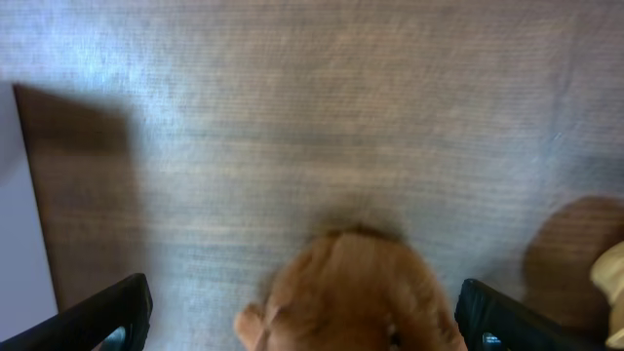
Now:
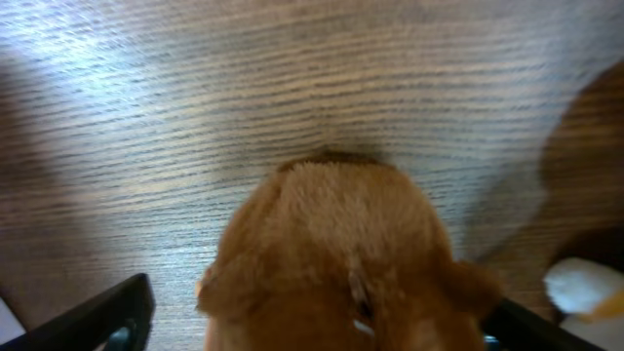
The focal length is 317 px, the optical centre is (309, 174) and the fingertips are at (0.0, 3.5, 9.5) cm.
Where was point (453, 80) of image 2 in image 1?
[462, 191]
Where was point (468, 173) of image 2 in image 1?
[466, 262]
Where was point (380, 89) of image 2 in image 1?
[408, 187]
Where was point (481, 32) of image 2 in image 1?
[483, 164]
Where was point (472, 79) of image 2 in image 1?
[475, 192]
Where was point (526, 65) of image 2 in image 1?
[513, 190]
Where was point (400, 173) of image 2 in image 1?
[414, 252]
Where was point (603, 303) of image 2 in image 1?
out of view
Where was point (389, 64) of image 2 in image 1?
[416, 173]
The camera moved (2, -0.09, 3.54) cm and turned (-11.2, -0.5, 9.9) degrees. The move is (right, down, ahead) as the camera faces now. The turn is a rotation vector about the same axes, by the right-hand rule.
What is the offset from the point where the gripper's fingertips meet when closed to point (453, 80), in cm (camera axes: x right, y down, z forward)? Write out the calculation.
Match in image 1: (462, 191)
Lens distortion: small
Corrected for the turn = (462, 191) rotated by (11.2, 0.5, -9.9) degrees = (463, 101)
Parallax in y = 101 − 80 = 21 px
Pixels from centre = 101 − 174 = -73 px
Depth = (focal length × move down − pixels from centre × move ahead) / parallax = (317 × (-0.09) − (-73) × 3.54) / 21 = (-28.53 − (-258.42)) / 21 = 229.89 / 21 = 10.9 cm
Right of the camera = (x − centre x) × depth / focal length = (453 − 309) × 10.9 / 317 = 5.0 cm
Down from the camera = (y − centre y) × depth / focal length = (80 − 174) × 10.9 / 317 = -3.2 cm
Offset = (right, down, depth) − fingertips = (5.0, -3.2, 10.9) − (0.0, 3.5, 9.5) = (5.0, -6.7, 1.4) cm
Would closing now pinch that exact spot? no
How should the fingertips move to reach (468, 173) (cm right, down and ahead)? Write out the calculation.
Match in image 1: (466, 262)
Lens distortion: small
Corrected for the turn = (466, 262) rotated by (11.2, 0.5, -9.9) degrees = (473, 171)
Parallax in x = 473 − 468 = 5 px, too small to triangulate
Estimated depth ≈ 11.3 cm
Right of the camera = (x − centre x) × depth / focal length = (468 − 309) × 11.3 / 317 = 5.7 cm
Down from the camera = (y − centre y) × depth / focal length = (173 − 174) × 11.3 / 317 = 0.0 cm
Offset = (right, down, depth) − fingertips = (5.7, 0.0, 11.3) − (0.0, 3.5, 9.5) = (5.7, -3.5, 1.8) cm
Would closing now pinch that exact spot? no
